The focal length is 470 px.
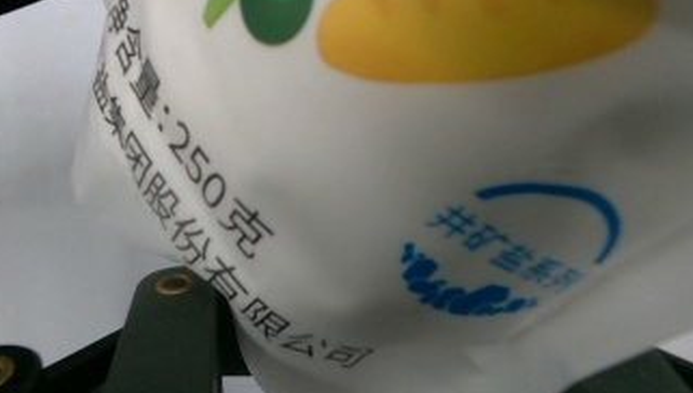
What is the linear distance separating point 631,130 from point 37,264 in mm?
186

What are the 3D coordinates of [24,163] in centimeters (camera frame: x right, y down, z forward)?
(-14.8, -1.5, 20.3)

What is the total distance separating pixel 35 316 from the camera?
150 millimetres

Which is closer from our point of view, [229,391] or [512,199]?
[512,199]

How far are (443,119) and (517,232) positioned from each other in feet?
0.050

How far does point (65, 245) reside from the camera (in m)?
0.169

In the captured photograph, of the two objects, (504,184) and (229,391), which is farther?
(229,391)

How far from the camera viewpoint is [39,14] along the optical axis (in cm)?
30.6

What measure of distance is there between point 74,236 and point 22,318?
0.112ft

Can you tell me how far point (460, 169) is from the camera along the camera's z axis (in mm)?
49

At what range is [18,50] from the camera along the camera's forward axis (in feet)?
0.902

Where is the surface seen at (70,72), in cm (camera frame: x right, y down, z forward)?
(-15.7, -7.0, 25.0)

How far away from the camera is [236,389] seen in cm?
13.0

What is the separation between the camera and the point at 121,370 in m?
0.058

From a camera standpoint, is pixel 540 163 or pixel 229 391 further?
pixel 229 391

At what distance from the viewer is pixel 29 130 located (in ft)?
0.718

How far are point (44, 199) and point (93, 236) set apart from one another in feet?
0.122

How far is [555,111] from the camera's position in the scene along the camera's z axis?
45mm

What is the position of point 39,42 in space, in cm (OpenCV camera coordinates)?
(-19.6, -9.9, 27.9)

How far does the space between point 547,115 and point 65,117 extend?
0.240 metres

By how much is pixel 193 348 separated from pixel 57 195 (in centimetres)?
16.1
